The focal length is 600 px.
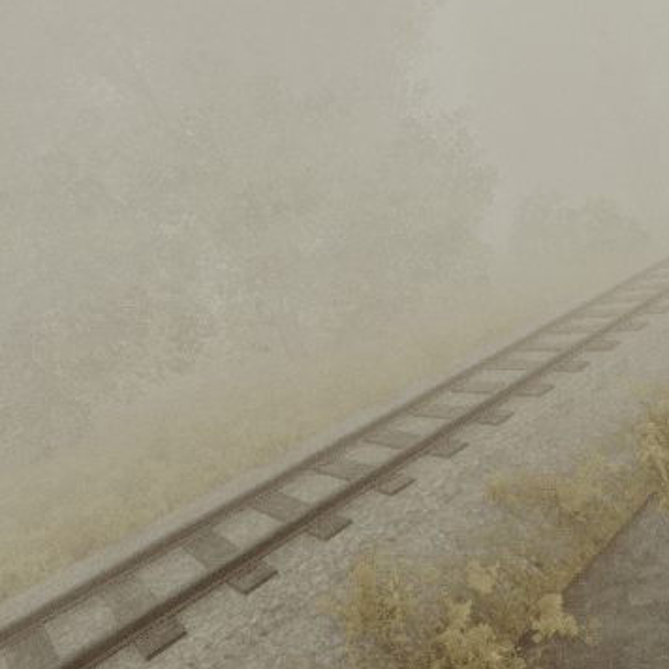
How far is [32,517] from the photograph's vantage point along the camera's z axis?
39.7 ft

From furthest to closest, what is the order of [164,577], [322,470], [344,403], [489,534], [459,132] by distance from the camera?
[459,132], [344,403], [322,470], [164,577], [489,534]

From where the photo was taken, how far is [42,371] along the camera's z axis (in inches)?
723

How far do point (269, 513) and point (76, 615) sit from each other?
2.31 meters

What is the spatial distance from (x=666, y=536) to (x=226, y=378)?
1663 centimetres

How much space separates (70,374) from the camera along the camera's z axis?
679 inches

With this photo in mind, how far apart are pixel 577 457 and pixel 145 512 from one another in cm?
748

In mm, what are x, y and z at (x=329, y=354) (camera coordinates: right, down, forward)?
(-47, 550, 19003)

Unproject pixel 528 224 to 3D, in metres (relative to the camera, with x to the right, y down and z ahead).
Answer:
(8.20, -4.63, 24.09)

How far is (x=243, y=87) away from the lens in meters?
17.9

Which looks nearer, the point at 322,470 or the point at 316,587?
the point at 316,587

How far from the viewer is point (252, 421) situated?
14557 millimetres

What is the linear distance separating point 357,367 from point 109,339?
23.3ft

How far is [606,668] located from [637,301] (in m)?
9.22

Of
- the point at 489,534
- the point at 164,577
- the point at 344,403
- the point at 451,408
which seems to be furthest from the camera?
the point at 344,403

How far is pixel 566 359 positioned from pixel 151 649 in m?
7.24

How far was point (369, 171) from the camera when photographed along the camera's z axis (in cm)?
2064

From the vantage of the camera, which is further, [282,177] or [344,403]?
[282,177]

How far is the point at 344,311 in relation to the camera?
786 inches

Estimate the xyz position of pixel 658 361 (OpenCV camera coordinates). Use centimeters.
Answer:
(518, 43, 908)

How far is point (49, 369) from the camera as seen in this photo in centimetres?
1731

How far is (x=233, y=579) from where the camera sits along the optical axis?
679cm

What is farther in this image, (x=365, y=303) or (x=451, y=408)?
(x=365, y=303)
